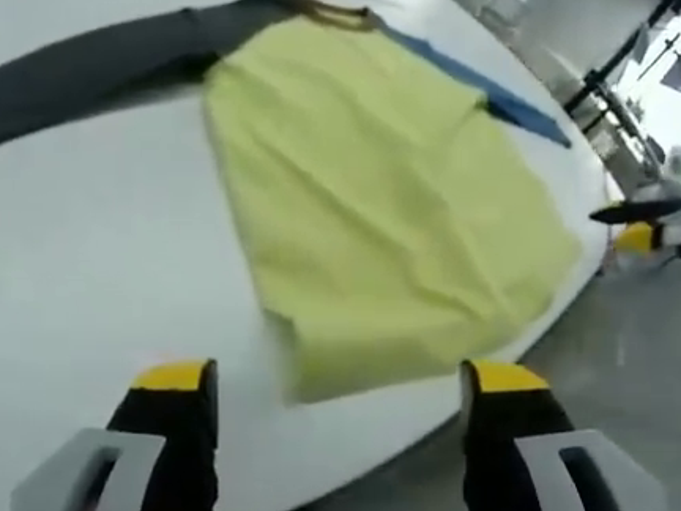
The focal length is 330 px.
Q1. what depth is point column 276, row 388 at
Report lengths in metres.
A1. 0.142

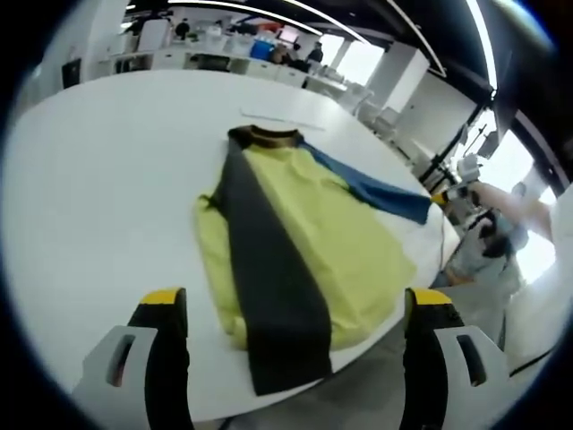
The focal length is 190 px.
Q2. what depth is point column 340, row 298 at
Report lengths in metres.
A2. 0.211

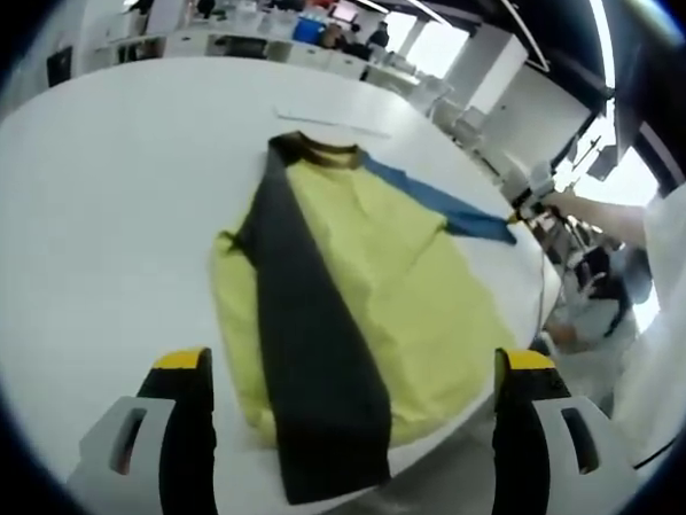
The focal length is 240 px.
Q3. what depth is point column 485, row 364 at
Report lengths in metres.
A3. 0.250

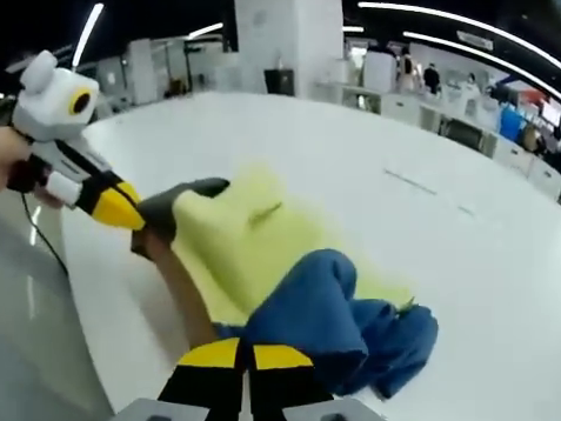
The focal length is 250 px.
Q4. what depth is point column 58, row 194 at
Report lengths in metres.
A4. 0.144

